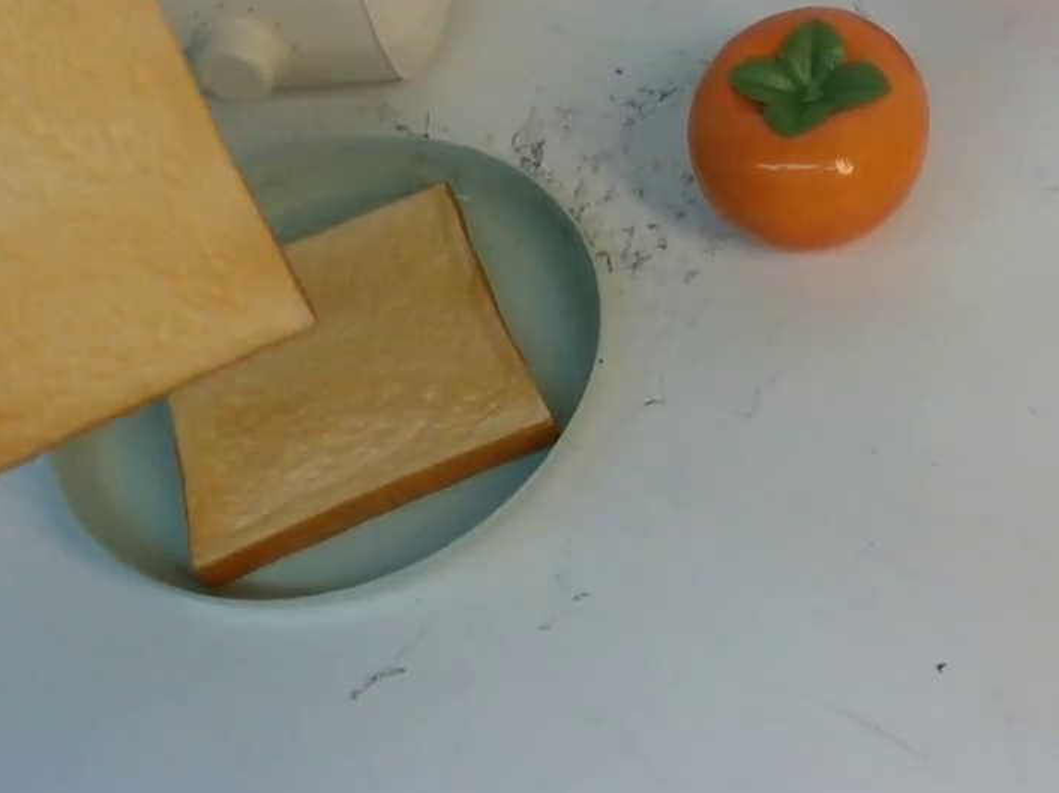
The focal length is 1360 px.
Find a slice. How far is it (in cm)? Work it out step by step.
Pixel: (363, 415)
Opposite edges: (177, 448), (497, 312)
Size in the image = sqrt((497 - 177)^2 + (448 - 312)^2) = 348 px
Real size ≈ 10.7 cm
Distance = focal length * real size / size in the image = 1360 * 10.7 / 348 = 41.8 cm
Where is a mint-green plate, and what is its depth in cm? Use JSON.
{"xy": [324, 183], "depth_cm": 51.5}
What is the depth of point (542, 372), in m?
0.458
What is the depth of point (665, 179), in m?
0.510
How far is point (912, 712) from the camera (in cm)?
37.9
